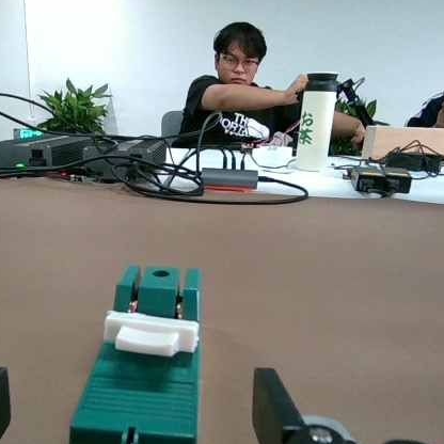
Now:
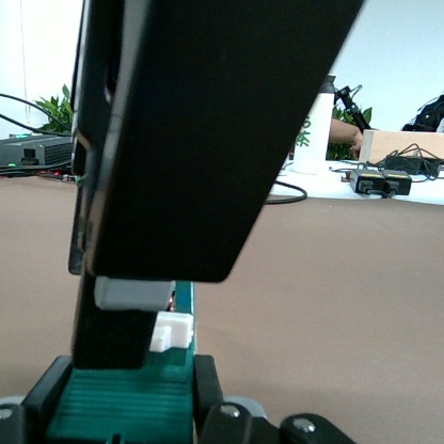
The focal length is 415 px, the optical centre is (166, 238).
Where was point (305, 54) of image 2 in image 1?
moved
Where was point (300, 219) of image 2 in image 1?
[300, 219]
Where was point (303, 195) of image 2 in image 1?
[304, 195]
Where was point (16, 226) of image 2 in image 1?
[28, 229]
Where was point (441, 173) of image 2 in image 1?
[442, 169]
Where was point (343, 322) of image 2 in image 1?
[338, 323]
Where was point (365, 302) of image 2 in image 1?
[360, 304]
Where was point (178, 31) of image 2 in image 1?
moved
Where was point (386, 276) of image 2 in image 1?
[381, 278]
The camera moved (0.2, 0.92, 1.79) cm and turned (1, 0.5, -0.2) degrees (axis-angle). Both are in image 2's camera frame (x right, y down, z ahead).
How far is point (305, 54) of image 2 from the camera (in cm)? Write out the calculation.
Match in image 1: it moved, so can't triangulate
Depth by eye ~ 7.7 cm
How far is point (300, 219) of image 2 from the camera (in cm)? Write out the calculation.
Match in image 1: (300, 219)
Lens distortion: small
Without the rotation = (300, 219) rotated by (-1, -0.5, 0.2) degrees = (296, 227)
Parallax in y = 227 - 219 = 8 px, too small to triangulate
Depth by eye ~ 48.8 cm
